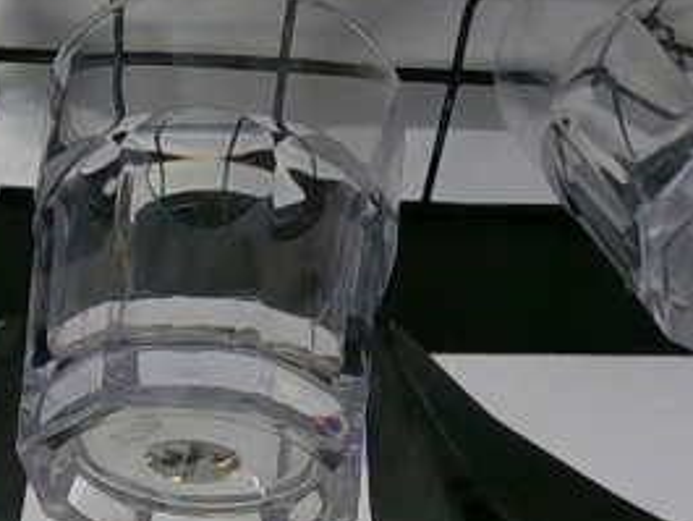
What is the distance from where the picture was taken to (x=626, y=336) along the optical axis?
20.7 cm

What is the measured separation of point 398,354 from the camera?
13.0cm

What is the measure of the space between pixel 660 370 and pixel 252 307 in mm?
209

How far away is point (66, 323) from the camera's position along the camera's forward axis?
0.127 meters

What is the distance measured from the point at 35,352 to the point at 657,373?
8.71 inches

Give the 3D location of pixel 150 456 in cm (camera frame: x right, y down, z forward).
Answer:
(-2.5, 2.4, 12.8)

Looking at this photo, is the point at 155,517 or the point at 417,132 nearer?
the point at 155,517

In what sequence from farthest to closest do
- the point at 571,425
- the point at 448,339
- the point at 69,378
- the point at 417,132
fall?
the point at 571,425
the point at 417,132
the point at 448,339
the point at 69,378

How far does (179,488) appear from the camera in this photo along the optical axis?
132 millimetres

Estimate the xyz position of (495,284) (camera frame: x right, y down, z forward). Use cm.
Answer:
(3.0, 0.5, 21.7)

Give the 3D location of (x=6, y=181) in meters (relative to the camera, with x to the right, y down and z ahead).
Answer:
(-0.078, -0.018, 0.229)

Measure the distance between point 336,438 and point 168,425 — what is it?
21 millimetres

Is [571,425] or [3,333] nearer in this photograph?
[3,333]

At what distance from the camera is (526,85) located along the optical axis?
0.733 feet

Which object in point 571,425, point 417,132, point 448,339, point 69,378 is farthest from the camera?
point 571,425

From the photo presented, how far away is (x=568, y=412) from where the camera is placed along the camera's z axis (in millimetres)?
315

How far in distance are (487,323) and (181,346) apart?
95 millimetres

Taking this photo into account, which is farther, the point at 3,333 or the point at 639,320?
the point at 639,320

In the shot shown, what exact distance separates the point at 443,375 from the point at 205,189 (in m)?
0.038

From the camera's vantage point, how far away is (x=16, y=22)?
0.674ft

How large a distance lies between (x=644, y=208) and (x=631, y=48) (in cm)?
3.2

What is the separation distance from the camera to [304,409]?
12.7 centimetres

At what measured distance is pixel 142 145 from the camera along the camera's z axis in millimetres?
133
